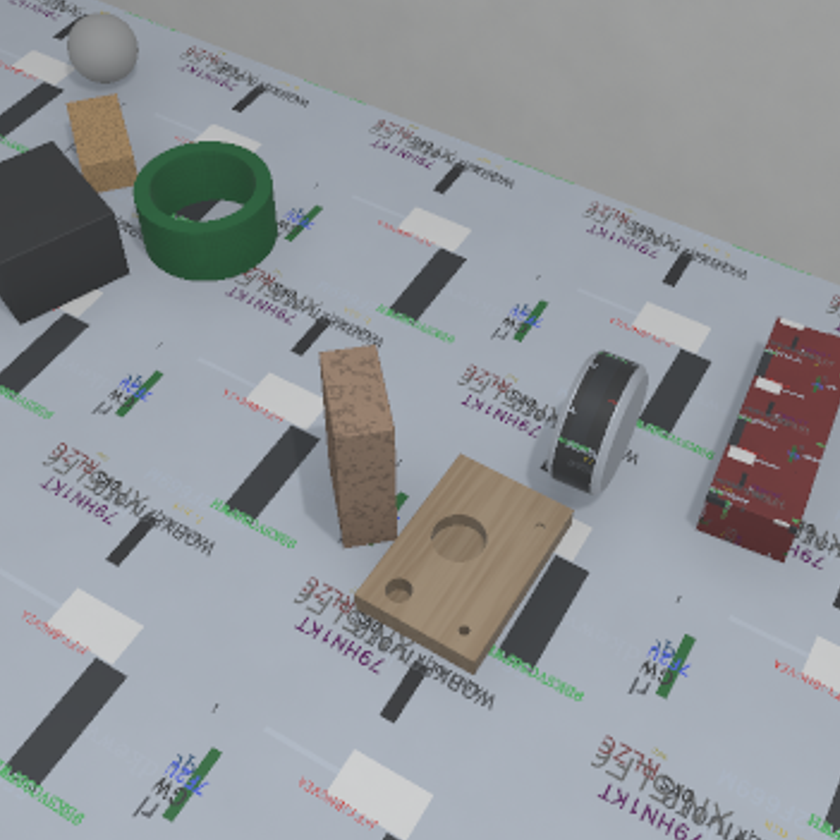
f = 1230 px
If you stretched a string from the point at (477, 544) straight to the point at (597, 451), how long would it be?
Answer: 9.4 cm
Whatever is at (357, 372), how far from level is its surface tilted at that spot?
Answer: 0 degrees
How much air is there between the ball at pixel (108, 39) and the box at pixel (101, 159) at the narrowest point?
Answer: 3.7 cm
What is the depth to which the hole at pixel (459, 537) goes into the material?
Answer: 1.2 cm
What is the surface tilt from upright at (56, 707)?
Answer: 90 degrees
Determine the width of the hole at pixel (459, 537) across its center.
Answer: 3.3 cm
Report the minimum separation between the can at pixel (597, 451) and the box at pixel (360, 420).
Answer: 9.4 cm
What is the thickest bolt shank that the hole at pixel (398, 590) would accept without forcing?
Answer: 1.6 cm
